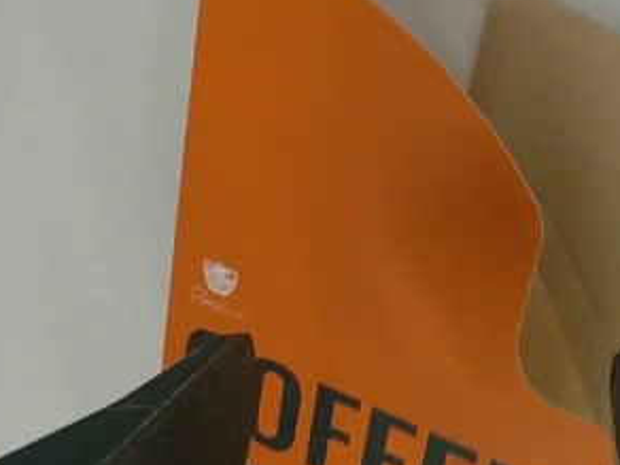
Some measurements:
- Which object lies further away from the lens, the surface at 1,304 or the surface at 277,130? Answer in a sentence.
- Of the surface at 1,304 and the surface at 277,130, the more distant from the viewpoint is the surface at 1,304.
- Measure the surface at 1,304 to the surface at 43,198, straight line. Reply in plain English.
- Straight-line distance, the surface at 1,304 to the surface at 43,198: 0.052 meters.
- Please verify whether the lens is less than 0.3 meters from the surface at 614,328. Answer yes or no.
- yes
- Which is the more distant of the surface at 39,353 and the surface at 521,81? Answer in a sentence.
- Of the surface at 39,353 and the surface at 521,81, the camera is farther from the surface at 39,353.
- As seen in the photo, which lies farther from the camera: the surface at 281,232 or the surface at 43,198? Answer in a sentence.
- Between the surface at 281,232 and the surface at 43,198, the one lying at greater depth is the surface at 43,198.
- How distant is the surface at 281,232 from the surface at 277,130? Answer in a sentence.
- Taking depth into account, the surface at 277,130 and the surface at 281,232 are 0.023 meters apart.
- need distance the surface at 39,353 to the surface at 614,328
Answer in a sentence.
- As the crow flies, the surface at 39,353 to the surface at 614,328 is 0.222 meters.
